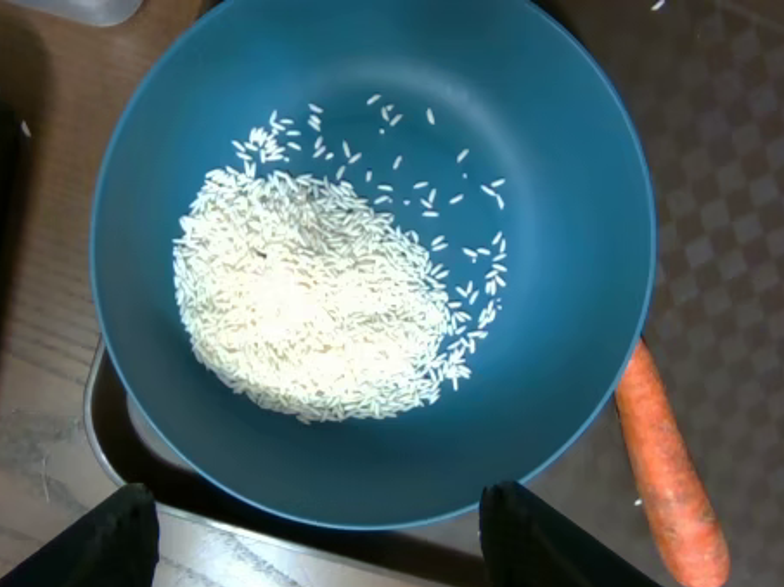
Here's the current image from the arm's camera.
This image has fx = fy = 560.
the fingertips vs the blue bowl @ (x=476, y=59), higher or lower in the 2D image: Lower.
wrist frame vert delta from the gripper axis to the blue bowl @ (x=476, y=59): 0.065 metres up.
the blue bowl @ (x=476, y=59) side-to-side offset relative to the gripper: 0.060 metres to the right.
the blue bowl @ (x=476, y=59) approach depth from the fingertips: 0.165 metres.
